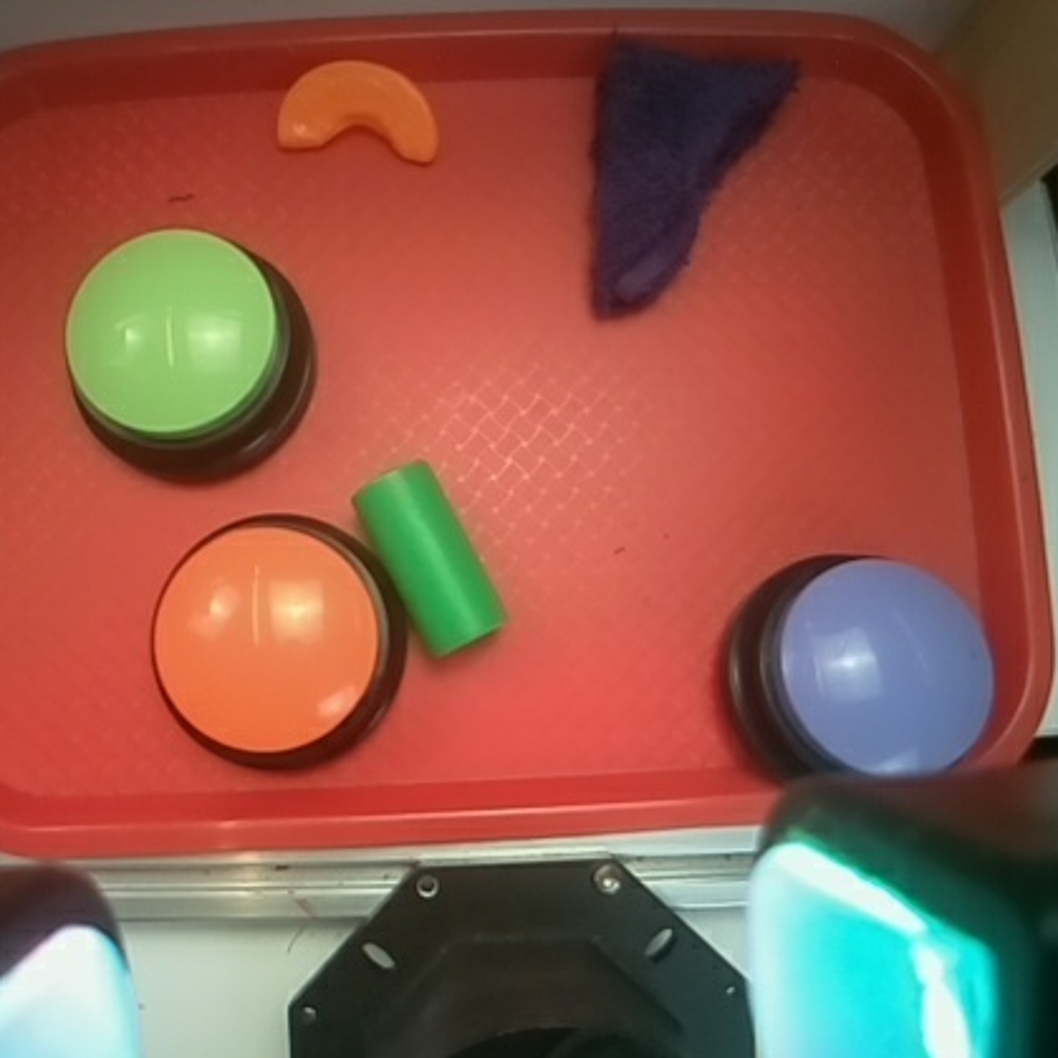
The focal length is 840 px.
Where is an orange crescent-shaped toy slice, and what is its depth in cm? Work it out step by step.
Pixel: (357, 109)
Opposite edges: (283, 101), (432, 116)
Size in the image = sqrt((432 - 283)^2 + (116 - 101)^2) = 150 px
True size ≈ 5.7 cm
Distance from the camera = focal length * true size / size in the image = 840 * 5.7 / 150 = 31.9 cm
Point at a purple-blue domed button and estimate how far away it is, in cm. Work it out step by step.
Pixel: (869, 665)
Opposite edges: (731, 666), (991, 666)
Size in the image = 991 - 731 = 260 px
True size ≈ 8.1 cm
Distance from the camera = focal length * true size / size in the image = 840 * 8.1 / 260 = 26.2 cm
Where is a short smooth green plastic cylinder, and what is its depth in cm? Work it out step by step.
Pixel: (435, 554)
Opposite edges: (386, 476), (474, 644)
Size in the image = sqrt((474 - 386)^2 + (644 - 476)^2) = 190 px
True size ≈ 6.2 cm
Distance from the camera = focal length * true size / size in the image = 840 * 6.2 / 190 = 27.4 cm
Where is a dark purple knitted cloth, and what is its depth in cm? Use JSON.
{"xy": [670, 155], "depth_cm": 30.7}
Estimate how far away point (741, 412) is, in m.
0.31
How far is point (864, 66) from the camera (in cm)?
31.9
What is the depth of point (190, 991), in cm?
29.0
